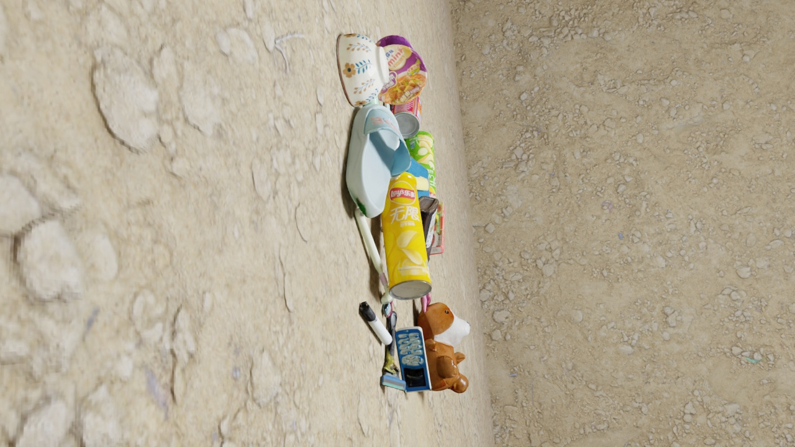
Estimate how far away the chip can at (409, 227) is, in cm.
95.0
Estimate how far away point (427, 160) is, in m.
1.23
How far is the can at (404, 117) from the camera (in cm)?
119.0
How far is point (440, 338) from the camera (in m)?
1.12
